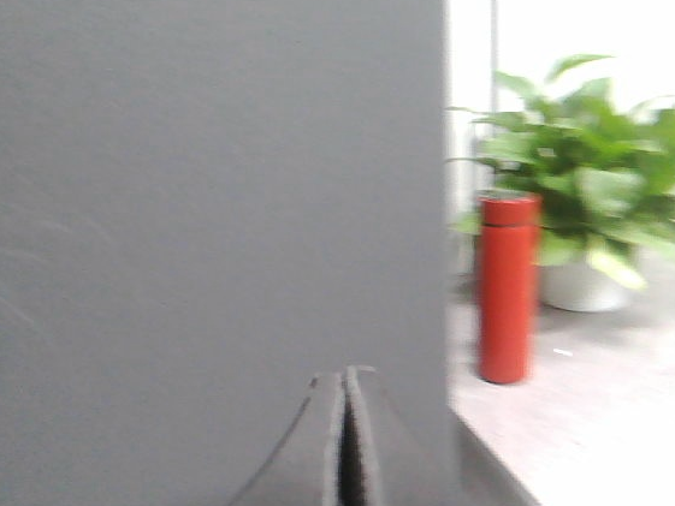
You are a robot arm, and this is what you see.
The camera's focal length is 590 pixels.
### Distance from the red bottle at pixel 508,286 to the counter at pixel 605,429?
The distance is about 7.3 inches.

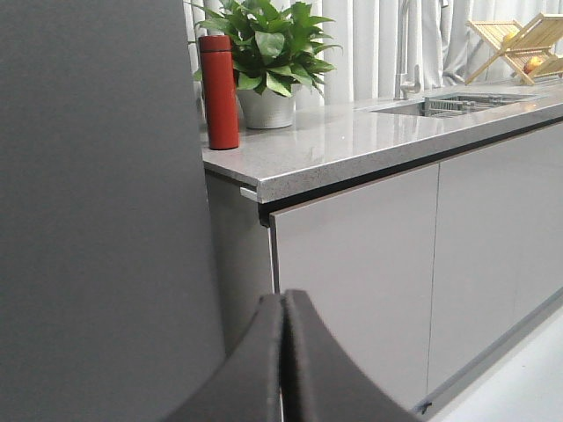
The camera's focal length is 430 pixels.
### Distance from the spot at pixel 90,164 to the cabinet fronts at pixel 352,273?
The distance is about 22.8 inches.

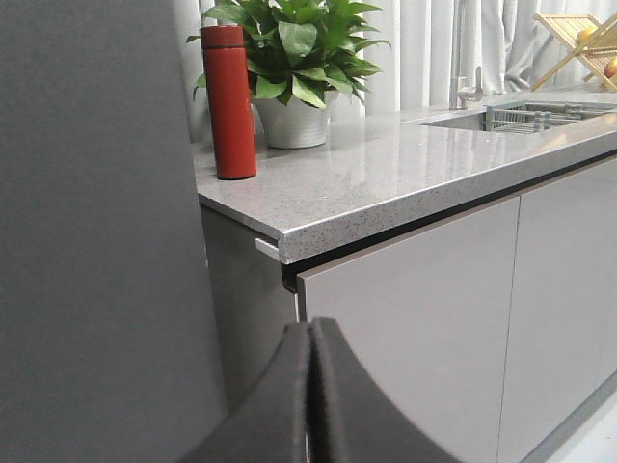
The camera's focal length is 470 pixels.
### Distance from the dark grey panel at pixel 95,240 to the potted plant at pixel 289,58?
The distance is about 22.9 inches.

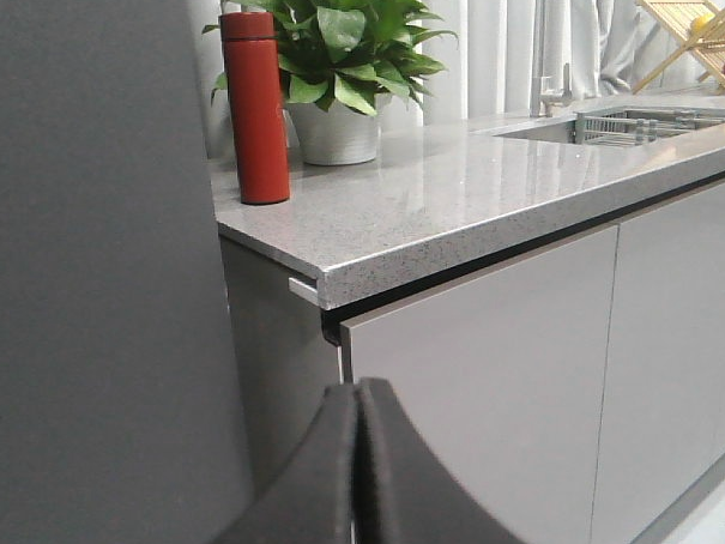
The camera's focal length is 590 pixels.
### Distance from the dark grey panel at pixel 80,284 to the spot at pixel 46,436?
The distance is about 5.1 inches.

